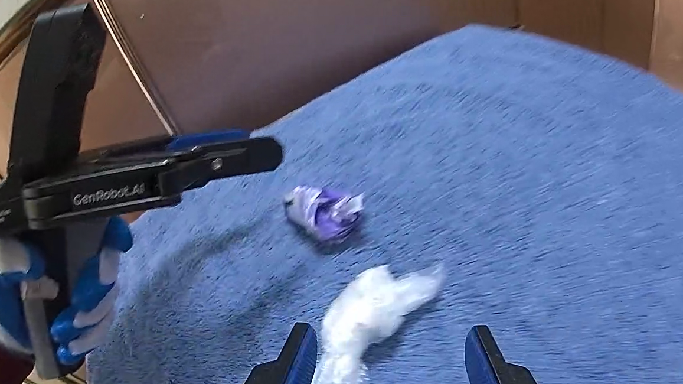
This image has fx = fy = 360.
Input: Hey, how would you shift the purple wrapper near 327,212 so it ends up where the towel near 590,203 is? Use the camera's left/right, up/down and forward/back.
A: 180 millimetres right; 7 millimetres up; 10 millimetres back B: 180 millimetres left; 7 millimetres up; 10 millimetres back
Output: A
Input: The purple wrapper narrower than 20 millimetres?
A: Yes B: No
Output: B
